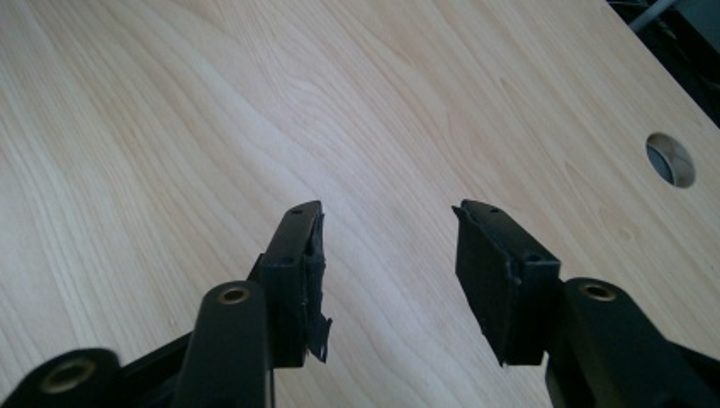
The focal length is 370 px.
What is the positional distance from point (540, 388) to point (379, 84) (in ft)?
0.652

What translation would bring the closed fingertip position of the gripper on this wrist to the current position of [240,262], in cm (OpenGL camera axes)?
(-6.5, -2.2, -6.3)

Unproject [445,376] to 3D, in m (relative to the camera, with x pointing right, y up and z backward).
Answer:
(0.043, -0.086, -0.184)

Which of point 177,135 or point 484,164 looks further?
point 484,164

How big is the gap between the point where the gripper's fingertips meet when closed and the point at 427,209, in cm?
10.7

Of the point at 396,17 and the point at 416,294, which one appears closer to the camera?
the point at 416,294

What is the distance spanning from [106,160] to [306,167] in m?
0.096

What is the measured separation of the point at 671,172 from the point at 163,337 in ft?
1.237

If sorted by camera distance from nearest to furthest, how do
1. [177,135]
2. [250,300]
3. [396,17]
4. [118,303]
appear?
[250,300] < [118,303] < [177,135] < [396,17]

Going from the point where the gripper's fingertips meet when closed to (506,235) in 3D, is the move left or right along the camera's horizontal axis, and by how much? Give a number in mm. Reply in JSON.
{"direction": "right", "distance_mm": 24}

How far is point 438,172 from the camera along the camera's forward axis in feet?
0.742

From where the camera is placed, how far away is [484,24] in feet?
0.950

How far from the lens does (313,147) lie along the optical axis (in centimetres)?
20.8

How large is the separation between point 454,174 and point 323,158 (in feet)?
0.269

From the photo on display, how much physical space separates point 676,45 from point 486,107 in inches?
75.68

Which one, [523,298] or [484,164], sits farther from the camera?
[484,164]

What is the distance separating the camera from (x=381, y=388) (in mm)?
173

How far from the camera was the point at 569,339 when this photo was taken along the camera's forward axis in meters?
0.065

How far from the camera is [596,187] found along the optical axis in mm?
260

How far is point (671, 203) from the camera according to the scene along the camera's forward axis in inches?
10.87

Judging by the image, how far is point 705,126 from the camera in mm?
324

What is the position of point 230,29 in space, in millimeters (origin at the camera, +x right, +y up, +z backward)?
(-77, 104, -220)

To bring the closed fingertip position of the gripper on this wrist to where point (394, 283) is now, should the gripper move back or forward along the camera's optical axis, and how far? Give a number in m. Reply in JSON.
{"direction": "forward", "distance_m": 0.081}

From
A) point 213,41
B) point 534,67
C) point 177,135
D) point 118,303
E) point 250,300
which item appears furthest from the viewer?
point 534,67

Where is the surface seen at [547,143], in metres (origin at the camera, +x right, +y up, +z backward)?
(0.134, 0.043, -0.262)

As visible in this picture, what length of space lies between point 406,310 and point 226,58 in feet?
0.567

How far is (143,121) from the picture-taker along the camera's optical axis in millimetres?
186
